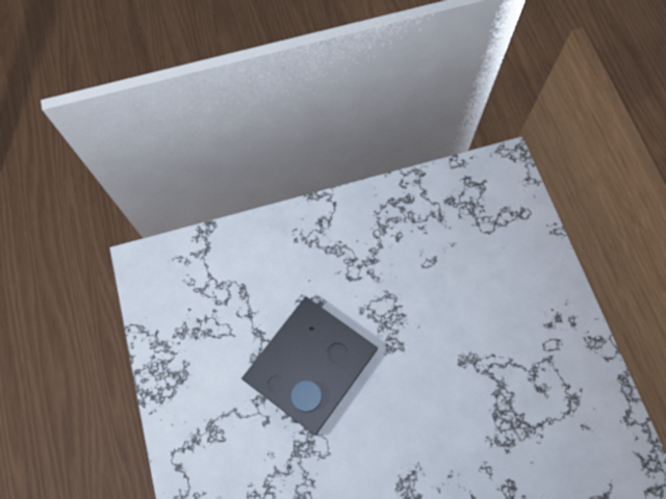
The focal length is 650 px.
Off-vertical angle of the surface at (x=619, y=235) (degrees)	0 deg
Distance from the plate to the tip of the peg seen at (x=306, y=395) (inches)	0.6 in
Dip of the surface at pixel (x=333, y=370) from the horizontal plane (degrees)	0 deg
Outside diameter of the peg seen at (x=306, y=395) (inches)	2.0 in
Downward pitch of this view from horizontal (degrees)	70 deg
